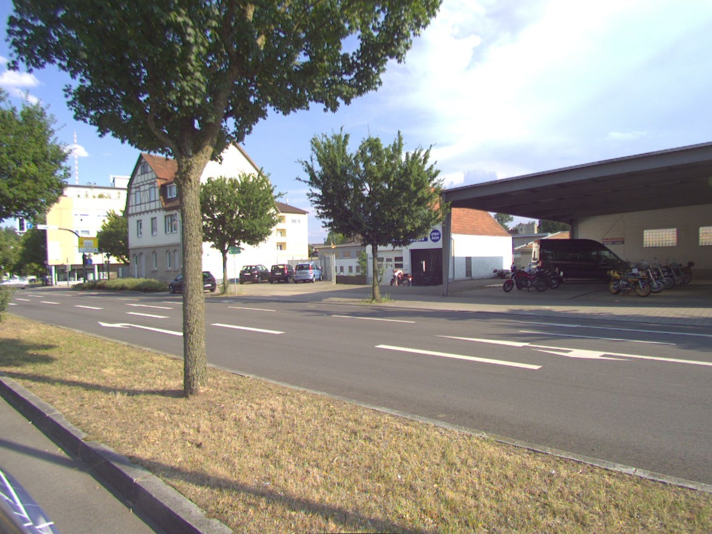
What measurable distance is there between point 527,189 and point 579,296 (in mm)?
5132

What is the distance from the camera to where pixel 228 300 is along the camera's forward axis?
24.9 metres

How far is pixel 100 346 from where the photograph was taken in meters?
8.24

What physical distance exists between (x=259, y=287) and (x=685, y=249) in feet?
101

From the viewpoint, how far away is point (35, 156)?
11.7 metres

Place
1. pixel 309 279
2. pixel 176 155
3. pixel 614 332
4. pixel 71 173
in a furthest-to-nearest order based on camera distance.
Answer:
pixel 309 279 > pixel 71 173 > pixel 614 332 > pixel 176 155

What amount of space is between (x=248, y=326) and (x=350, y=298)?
1000cm

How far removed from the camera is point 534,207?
25719mm

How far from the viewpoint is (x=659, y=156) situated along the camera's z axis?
49.7 feet

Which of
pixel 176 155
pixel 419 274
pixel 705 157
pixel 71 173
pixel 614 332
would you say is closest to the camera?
pixel 176 155

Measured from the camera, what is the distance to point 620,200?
26314mm

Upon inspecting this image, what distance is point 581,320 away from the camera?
12.1 metres

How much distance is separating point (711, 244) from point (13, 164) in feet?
121

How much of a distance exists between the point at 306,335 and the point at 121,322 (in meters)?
7.02

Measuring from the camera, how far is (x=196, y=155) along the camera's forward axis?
14.2 feet

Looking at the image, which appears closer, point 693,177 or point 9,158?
point 9,158

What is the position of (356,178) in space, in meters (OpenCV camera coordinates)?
(0.02, -3.80, 19.52)

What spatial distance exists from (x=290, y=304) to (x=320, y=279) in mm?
16128

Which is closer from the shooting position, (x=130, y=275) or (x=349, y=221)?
(x=349, y=221)

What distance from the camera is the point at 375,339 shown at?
31.1 ft

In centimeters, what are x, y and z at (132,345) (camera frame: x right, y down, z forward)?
(-452, 155, 905)

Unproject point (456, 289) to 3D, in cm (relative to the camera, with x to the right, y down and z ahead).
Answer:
(574, 124, 2521)

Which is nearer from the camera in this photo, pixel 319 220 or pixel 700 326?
pixel 700 326
